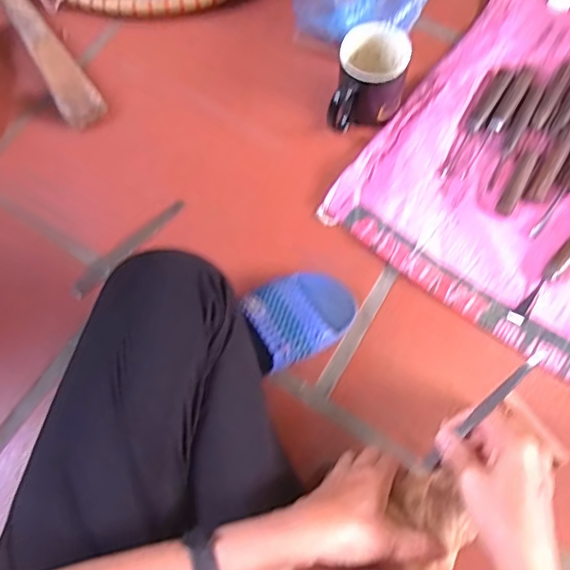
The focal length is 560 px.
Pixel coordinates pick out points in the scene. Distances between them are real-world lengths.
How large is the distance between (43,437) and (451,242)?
451 mm

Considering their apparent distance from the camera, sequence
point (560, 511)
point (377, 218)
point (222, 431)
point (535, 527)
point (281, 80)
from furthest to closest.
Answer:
point (281, 80) → point (377, 218) → point (560, 511) → point (222, 431) → point (535, 527)

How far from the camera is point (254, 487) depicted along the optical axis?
0.454 metres

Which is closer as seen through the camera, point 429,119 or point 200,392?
point 200,392

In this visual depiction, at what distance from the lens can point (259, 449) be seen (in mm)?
467

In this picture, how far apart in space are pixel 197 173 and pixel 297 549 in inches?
17.52

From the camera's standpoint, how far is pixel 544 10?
74.0 cm

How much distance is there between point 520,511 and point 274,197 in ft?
1.355

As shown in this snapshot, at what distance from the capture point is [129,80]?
28.84 inches

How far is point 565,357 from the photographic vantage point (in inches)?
23.00

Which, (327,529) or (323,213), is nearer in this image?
(327,529)

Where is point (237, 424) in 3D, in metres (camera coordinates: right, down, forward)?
(-0.038, 0.108, 0.465)

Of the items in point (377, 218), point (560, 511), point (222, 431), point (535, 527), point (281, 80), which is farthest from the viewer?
point (281, 80)

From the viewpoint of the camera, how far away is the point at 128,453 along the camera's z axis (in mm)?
446

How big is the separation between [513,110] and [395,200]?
7.99 inches

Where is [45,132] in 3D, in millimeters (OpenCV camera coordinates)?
(-308, -200, 710)

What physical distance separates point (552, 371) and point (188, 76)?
56.9 centimetres

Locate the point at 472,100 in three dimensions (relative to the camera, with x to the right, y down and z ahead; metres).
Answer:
(0.238, -0.237, 0.691)

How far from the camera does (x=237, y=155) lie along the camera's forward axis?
2.298 feet

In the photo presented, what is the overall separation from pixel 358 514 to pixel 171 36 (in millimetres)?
641

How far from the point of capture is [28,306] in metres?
0.655

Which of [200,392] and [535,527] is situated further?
[200,392]

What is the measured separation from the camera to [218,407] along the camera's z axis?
0.462 m
